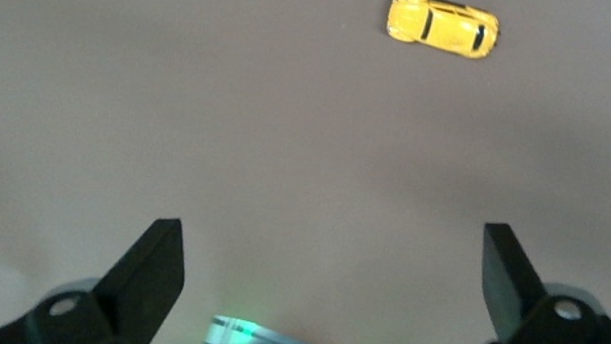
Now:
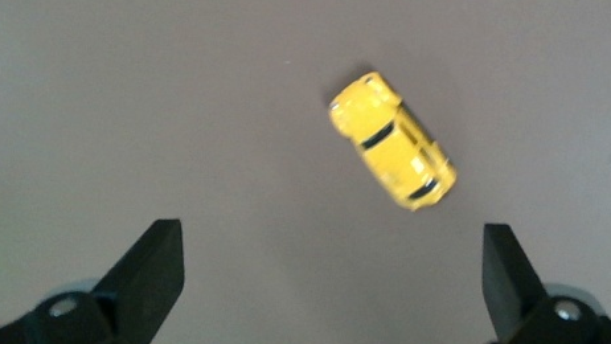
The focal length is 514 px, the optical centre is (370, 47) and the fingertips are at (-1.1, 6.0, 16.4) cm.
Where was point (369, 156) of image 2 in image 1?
[431, 40]
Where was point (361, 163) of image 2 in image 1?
[430, 48]
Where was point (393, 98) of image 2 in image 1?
out of view
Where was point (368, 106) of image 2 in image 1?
[409, 13]
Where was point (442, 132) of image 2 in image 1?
out of view
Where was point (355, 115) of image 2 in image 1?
[406, 25]
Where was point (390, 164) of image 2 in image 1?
[446, 36]
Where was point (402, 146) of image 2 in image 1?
[446, 20]
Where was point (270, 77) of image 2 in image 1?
[339, 41]
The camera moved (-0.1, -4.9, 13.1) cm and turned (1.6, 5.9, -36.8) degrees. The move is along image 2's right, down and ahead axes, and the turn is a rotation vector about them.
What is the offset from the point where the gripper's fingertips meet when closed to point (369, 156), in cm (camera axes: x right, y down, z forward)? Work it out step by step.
In image 1: (431, 40)
Lens distortion: small
Without the rotation = (431, 40) rotated by (-1.6, -5.9, 36.8) degrees = (369, 75)
Shift in y = 75 - 156 = -81 px
Pixels from centre = 75 - 47 = 28 px
Depth = (focal length × move down - pixels from centre × move ahead) / shift = (514 × (-4.9) - 28 × 13.1) / (-81) = (-2518.6 - 366.8) / (-81) = -2885.4 / (-81) = 35.6 cm
Right of the camera = (x - centre x) × depth / focal length = (369 - 370) × 35.6 / 514 = -0.1 cm
Down from the camera = (y - centre y) × depth / focal length = (156 - 47) × 35.6 / 514 = 7.5 cm
From the fingertips = (right, down, depth) - fingertips = (-0.1, 7.5, 35.6) - (-1.1, 6.0, 16.4) = (1.0, 1.5, 19.2) cm
Between the fingers? no
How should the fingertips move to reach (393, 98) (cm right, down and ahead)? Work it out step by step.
In image 1: out of view, so can't triangulate
Depth ≈ 35.8 cm
Right of the camera = (x - centre x) × depth / focal length = (393 - 370) × 35.8 / 514 = 1.6 cm
Down from the camera = (y - centre y) × depth / focal length = (98 - 47) × 35.8 / 514 = 3.6 cm
From the fingertips = (right, down, depth) - fingertips = (1.6, 3.6, 35.8) - (-1.1, 6.0, 16.4) = (2.7, -2.4, 19.4) cm
Between the fingers? no
